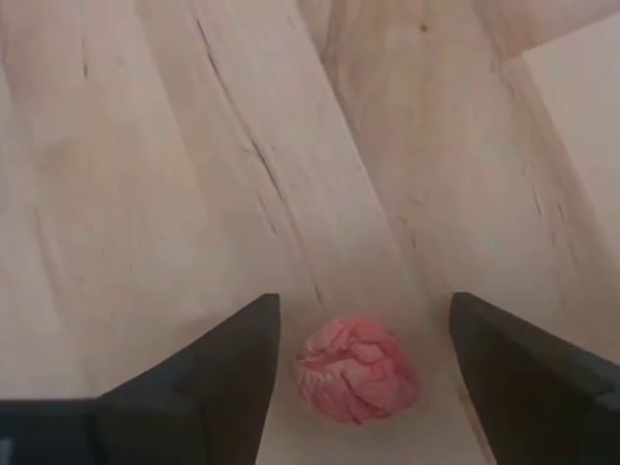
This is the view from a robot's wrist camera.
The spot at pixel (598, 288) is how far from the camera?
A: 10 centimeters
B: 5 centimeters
A: 10 centimeters
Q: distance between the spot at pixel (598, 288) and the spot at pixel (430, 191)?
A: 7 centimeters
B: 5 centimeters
B: 5 centimeters
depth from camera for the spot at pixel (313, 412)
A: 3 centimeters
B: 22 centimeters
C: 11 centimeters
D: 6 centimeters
C: 11 centimeters
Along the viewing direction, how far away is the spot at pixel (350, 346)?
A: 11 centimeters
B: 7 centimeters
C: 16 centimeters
A: 11 centimeters
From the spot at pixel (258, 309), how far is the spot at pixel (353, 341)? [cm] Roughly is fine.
3 centimeters
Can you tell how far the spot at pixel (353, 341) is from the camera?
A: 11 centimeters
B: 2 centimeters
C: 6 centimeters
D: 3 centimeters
A: 11 centimeters
